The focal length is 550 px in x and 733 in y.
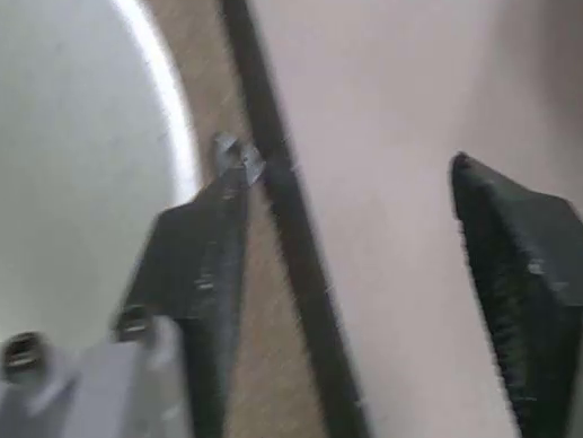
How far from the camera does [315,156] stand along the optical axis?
0.590m

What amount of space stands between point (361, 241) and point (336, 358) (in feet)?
0.307

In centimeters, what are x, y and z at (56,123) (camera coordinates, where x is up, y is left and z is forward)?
(3.7, 12.0, 28.1)

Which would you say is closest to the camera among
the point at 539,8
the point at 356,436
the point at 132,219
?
the point at 132,219

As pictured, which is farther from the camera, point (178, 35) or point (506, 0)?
point (178, 35)

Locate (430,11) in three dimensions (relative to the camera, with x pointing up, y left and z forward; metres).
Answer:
(0.132, -0.118, 0.456)

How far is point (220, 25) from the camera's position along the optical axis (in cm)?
70.8

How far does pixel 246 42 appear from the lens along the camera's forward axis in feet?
2.239

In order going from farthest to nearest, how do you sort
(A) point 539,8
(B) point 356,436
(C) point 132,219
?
(B) point 356,436 > (A) point 539,8 > (C) point 132,219

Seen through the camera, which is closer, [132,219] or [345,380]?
[132,219]

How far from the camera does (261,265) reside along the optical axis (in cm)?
59.8

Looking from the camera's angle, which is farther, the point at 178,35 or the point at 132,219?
the point at 178,35

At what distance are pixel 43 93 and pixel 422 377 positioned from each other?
1.122 ft

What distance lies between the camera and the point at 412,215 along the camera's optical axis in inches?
18.78

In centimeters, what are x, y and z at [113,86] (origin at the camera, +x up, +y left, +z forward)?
(4.8, 8.6, 26.4)

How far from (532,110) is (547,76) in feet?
0.066

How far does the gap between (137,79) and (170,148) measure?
0.033 meters

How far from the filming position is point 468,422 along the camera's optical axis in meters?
0.432

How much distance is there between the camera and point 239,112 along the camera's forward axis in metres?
0.667

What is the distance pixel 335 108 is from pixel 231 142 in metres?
0.140

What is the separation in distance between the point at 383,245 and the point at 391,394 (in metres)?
0.102

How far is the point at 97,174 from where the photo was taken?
0.911 ft

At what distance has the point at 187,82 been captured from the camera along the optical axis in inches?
25.48
